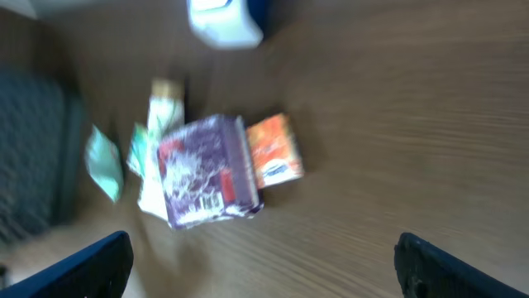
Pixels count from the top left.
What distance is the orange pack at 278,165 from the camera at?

The camera is 30.7 cm from the orange pack at 278,165.

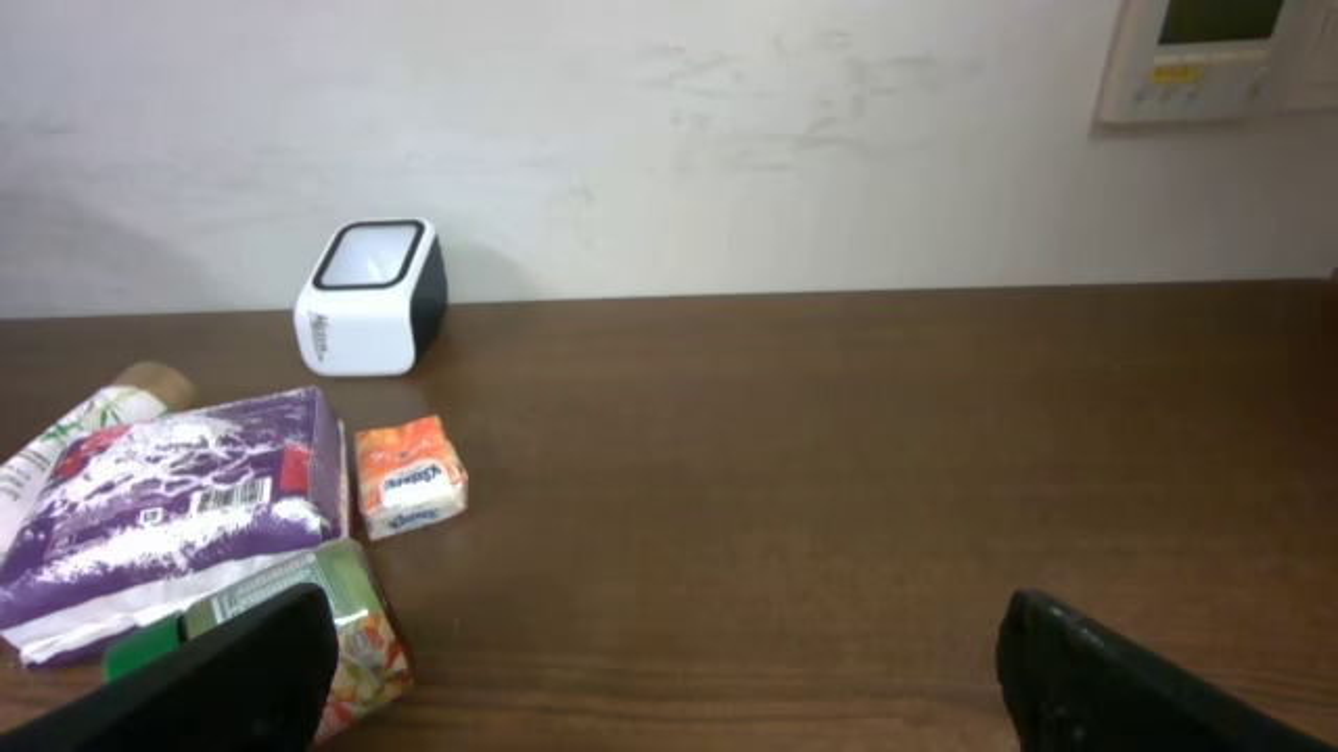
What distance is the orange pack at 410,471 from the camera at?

The camera is 36.9 cm from the orange pack at 410,471.

